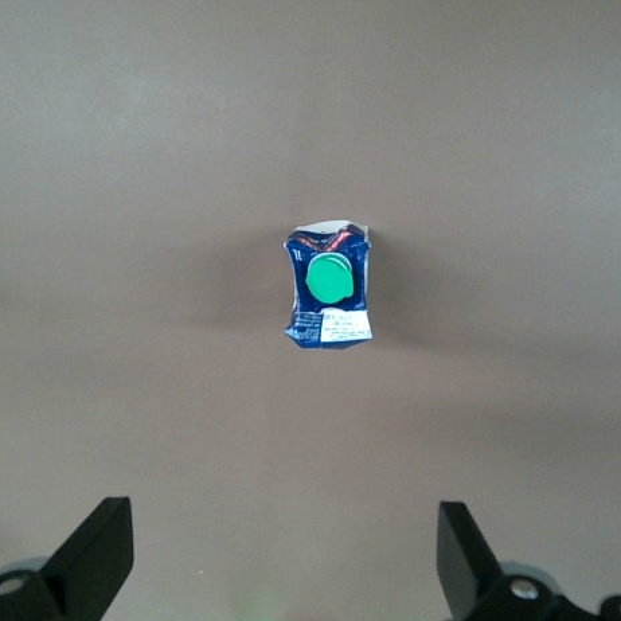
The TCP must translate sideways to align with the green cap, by 1.5cm right.
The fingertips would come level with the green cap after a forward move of 19.7cm.
